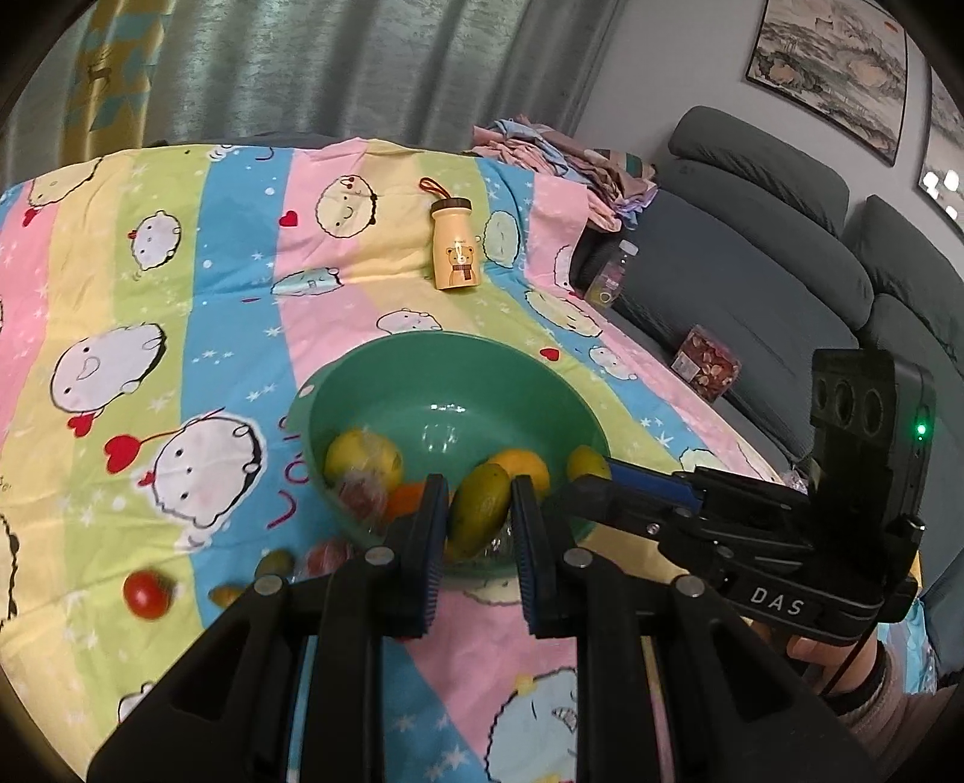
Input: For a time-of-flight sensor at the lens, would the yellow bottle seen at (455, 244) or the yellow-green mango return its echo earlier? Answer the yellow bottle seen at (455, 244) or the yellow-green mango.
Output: the yellow-green mango
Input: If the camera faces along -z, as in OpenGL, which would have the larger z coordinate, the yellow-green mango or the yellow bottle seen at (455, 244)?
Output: the yellow-green mango
